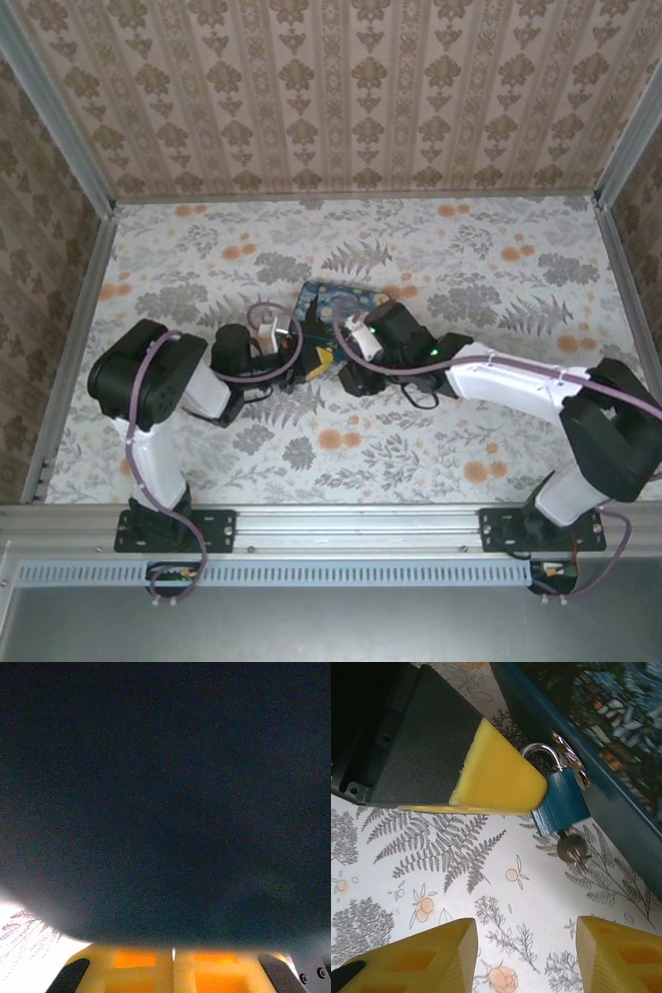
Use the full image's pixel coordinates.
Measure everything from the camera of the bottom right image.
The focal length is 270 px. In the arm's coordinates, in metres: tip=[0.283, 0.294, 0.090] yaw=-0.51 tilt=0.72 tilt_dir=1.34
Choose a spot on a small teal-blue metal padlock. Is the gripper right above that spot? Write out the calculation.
Small teal-blue metal padlock: pixel (562, 803)
Spot straight below the gripper: (554, 912)
Error right in the image ~ 0.013 m
Error up in the image ~ 0.051 m
Image right, in the arm's axes = (cos(yaw), sin(yaw)) = (cos(-0.51), sin(-0.51)) = (0.873, -0.488)
Image up, in the arm's axes = (-sin(yaw), cos(yaw)) = (0.488, 0.873)
Move = error right * image right + error up * image up = 0.013 * (0.873, -0.488) + 0.051 * (0.488, 0.873) = (0.036, 0.038) m
New position = tip + move = (0.283, 0.294) + (0.036, 0.038) = (0.319, 0.332) m
Length of the move = sqrt(0.036**2 + 0.038**2) = 0.052 m
Lined up (within 0.02 m)? 0.052 >= 0.02, so no
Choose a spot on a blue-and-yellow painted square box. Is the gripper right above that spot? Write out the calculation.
Blue-and-yellow painted square box: pixel (659, 765)
Spot straight below the gripper: (554, 912)
Error right in the image ~ 0.047 m
Error up in the image ~ 0.053 m
Image right, in the arm's axes = (cos(yaw), sin(yaw)) = (cos(-0.51), sin(-0.51)) = (0.873, -0.488)
Image up, in the arm's axes = (-sin(yaw), cos(yaw)) = (0.488, 0.873)
Move = error right * image right + error up * image up = 0.047 * (0.873, -0.488) + 0.053 * (0.488, 0.873) = (0.067, 0.023) m
New position = tip + move = (0.283, 0.294) + (0.067, 0.023) = (0.350, 0.317) m
Length of the move = sqrt(0.067**2 + 0.023**2) = 0.071 m
Lined up (within 0.02 m)? 0.071 >= 0.02, so no
